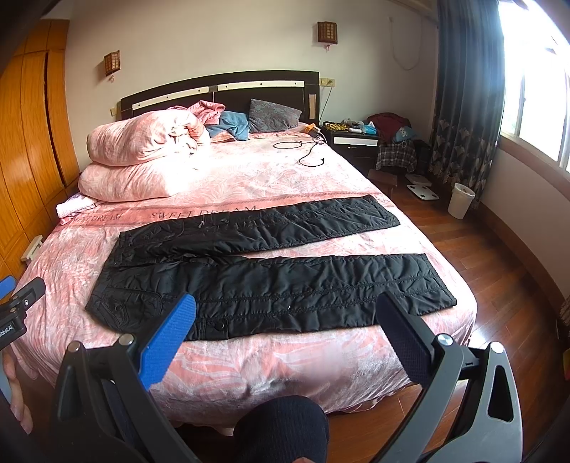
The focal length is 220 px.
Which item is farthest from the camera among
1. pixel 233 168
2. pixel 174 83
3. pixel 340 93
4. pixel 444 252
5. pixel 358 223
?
pixel 340 93

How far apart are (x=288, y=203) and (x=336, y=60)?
1883 millimetres

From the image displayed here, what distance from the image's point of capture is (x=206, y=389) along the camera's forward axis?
0.304 metres

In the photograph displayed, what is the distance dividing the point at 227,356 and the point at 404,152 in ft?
8.136

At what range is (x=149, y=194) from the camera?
0.812m

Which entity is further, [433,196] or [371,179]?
[433,196]

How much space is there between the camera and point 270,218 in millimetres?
684

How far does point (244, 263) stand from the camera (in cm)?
53.4

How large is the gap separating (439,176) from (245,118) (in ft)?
7.360

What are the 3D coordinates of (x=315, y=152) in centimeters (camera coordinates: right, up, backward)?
(17.8, 50.0, -128.1)

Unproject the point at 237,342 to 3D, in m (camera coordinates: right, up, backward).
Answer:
(-0.094, -0.208, -0.373)

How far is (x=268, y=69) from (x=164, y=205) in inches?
65.72

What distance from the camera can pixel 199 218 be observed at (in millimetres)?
682

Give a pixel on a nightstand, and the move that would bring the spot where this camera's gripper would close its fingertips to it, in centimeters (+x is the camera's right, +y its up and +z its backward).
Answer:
[353, 141], offset (61.7, 88.9, -169.8)

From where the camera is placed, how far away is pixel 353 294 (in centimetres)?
45.4

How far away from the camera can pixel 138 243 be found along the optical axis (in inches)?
22.82

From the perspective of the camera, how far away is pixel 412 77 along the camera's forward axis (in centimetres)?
174.8

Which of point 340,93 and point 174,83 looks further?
point 340,93
